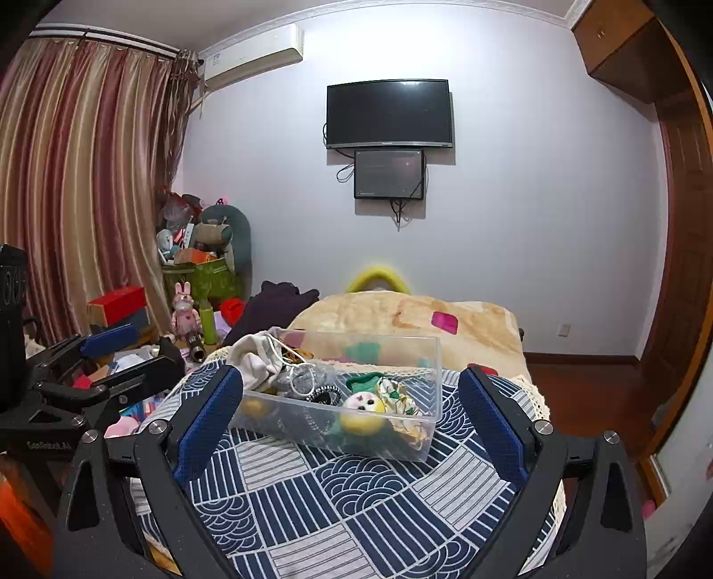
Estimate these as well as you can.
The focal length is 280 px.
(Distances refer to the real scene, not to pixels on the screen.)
The spot at pixel (x=239, y=342) and the spot at pixel (x=261, y=363) are 4.2 centimetres apart.
The spot at pixel (x=164, y=238) and the spot at pixel (x=359, y=528) are 209.3 centimetres apart.
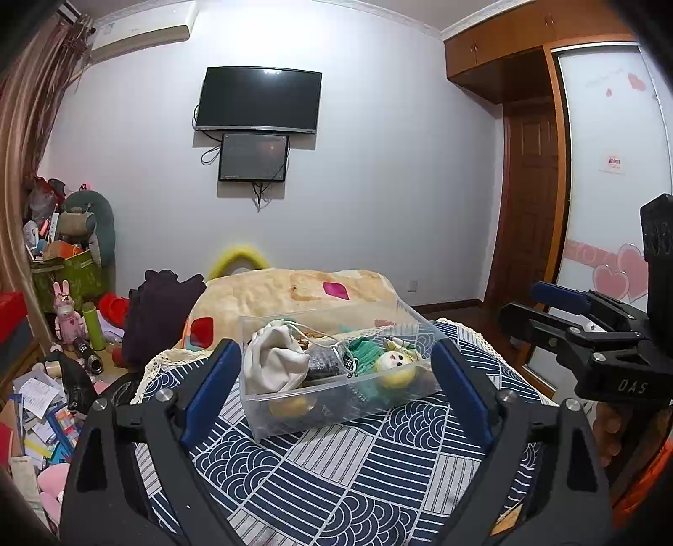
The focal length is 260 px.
The spot at pixel (x=388, y=100) and the spot at pixel (x=513, y=348) are 201.0 centimetres apart.
The spot at pixel (x=269, y=72) and the spot at pixel (x=350, y=172) are 84.8 centimetres apart.
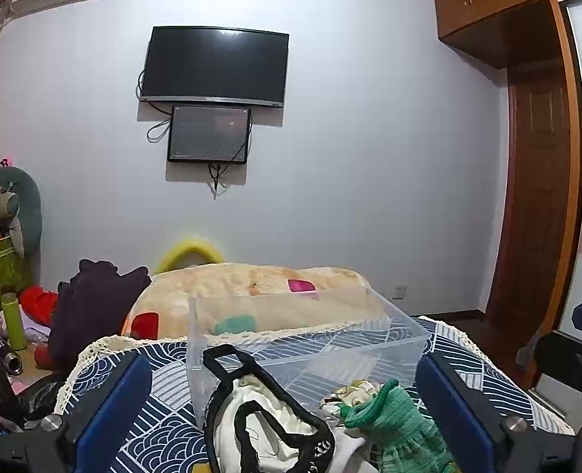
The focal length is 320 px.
The spot at pixel (x=465, y=221) and the spot at pixel (x=273, y=268) are 168.2 centimetres apart.
The spot at pixel (x=482, y=341) and the spot at pixel (x=528, y=158) are 134.2 centimetres apart.
